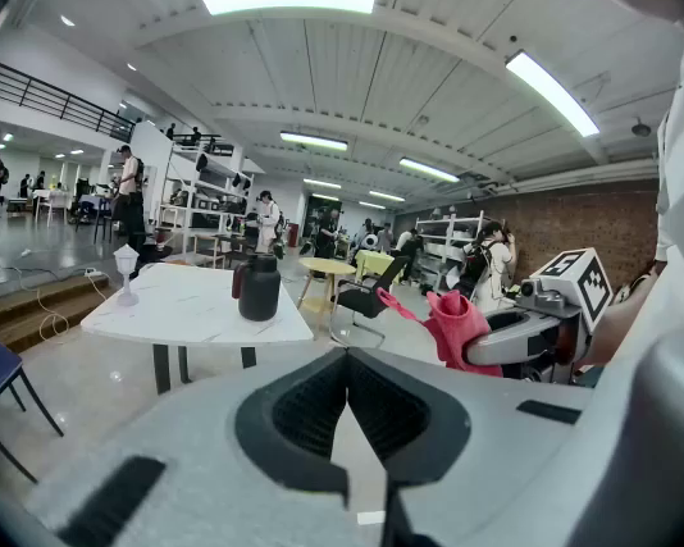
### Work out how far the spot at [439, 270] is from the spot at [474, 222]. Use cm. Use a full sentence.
Measured point to point, the spot at [439, 270] and the spot at [474, 222] are 139.9 cm apart.

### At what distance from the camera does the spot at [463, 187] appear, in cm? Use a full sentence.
The spot at [463, 187] has a depth from the camera of 380.1 cm.

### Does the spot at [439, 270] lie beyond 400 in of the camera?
no

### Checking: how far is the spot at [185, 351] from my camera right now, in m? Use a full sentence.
Along the camera's viewing axis, the spot at [185, 351] is 0.907 m out.

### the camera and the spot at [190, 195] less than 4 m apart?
yes

